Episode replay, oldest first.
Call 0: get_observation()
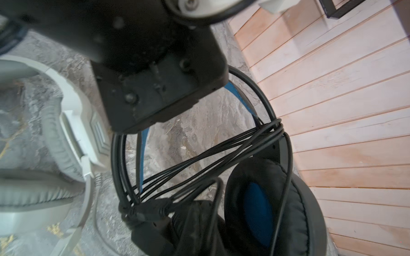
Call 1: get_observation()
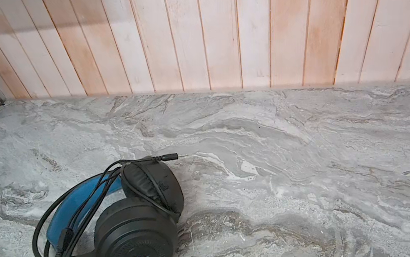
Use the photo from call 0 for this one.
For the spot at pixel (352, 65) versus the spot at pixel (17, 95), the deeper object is the spot at pixel (352, 65).
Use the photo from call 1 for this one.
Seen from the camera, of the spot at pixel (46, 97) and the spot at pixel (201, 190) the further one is the spot at pixel (46, 97).
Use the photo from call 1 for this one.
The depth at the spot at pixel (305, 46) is 59.6 cm.
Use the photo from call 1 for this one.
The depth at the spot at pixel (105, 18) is 65.3 cm.
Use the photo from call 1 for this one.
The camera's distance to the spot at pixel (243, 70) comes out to 65.3 cm.
